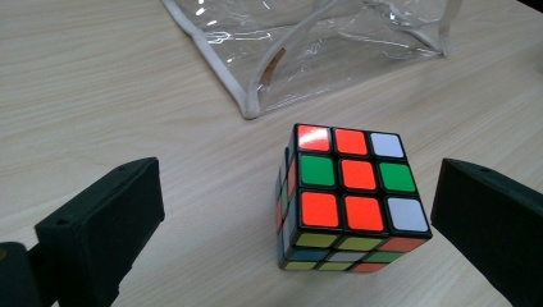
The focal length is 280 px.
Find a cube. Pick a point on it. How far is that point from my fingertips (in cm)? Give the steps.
Where the fingertips would meet: pixel (295, 172), depth ≈ 11.4 cm
Cube: pixel (348, 195), depth ≈ 12.0 cm
Ahead = object depth - fingertip depth = 12.0 - 11.4 = 0.6 cm
Right of the fingertips ≈ 2.4 cm
Down from the fingertips ≈ 1.0 cm
Distance = √(ahead² + right² + down²) = √(0.6² + 2.4² + 1.0²) = 2.7 cm
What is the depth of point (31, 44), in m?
0.23
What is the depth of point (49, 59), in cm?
22.4
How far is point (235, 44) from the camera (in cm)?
26.7
